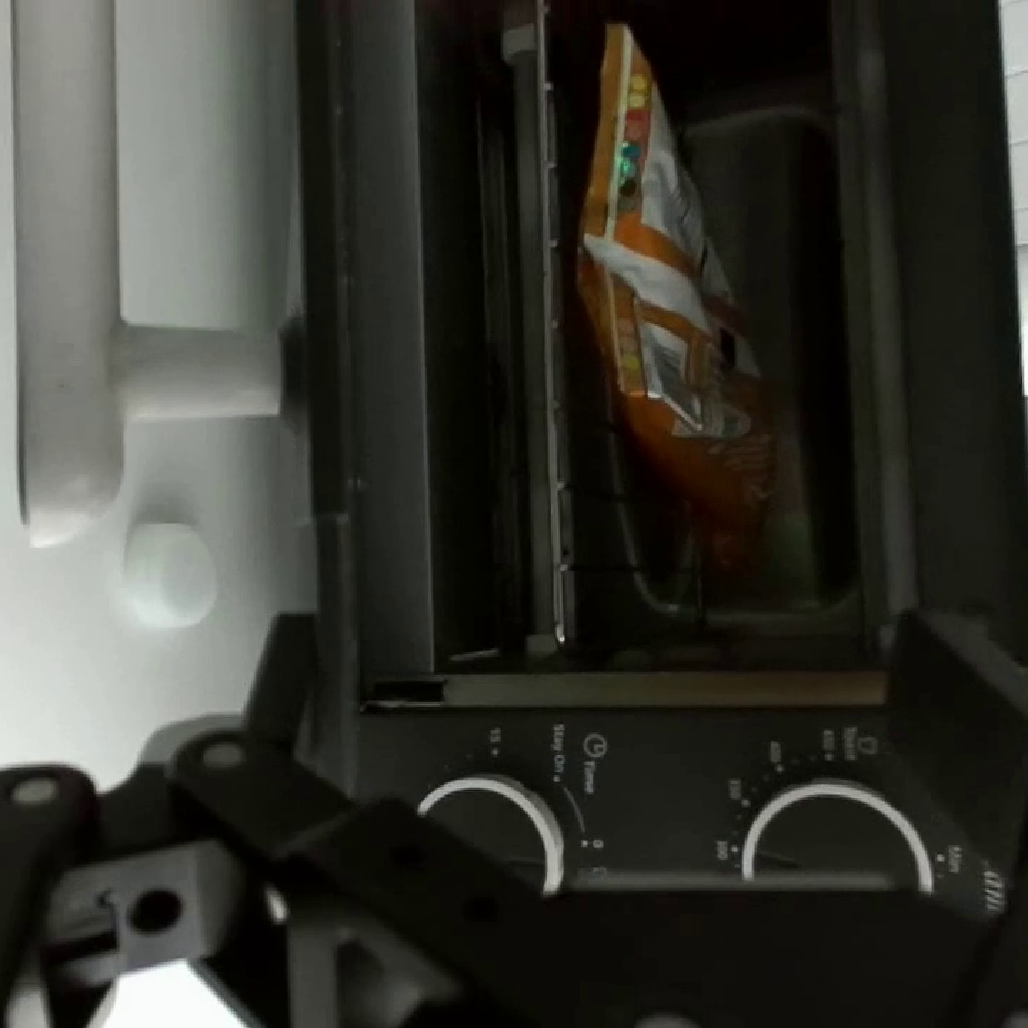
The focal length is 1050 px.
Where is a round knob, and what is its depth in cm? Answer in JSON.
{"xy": [497, 815], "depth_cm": 27.5}
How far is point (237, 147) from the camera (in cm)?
30.6
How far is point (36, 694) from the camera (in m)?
0.227
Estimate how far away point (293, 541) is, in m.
0.320
